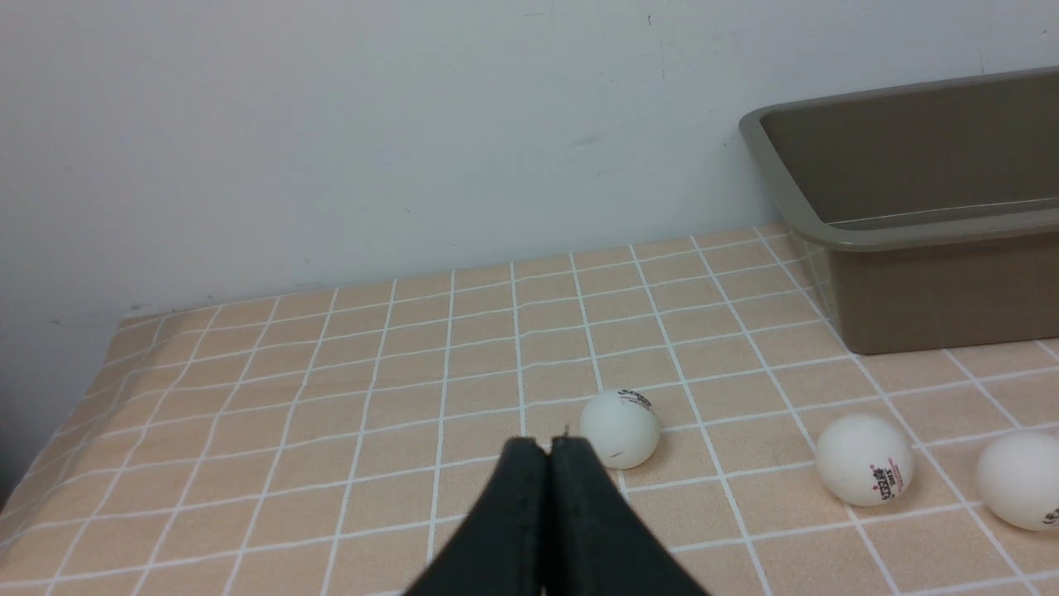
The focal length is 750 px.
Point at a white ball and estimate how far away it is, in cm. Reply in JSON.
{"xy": [865, 464], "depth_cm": 30.5}
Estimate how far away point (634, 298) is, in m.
0.51
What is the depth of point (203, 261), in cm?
59.0
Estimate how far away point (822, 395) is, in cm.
39.0
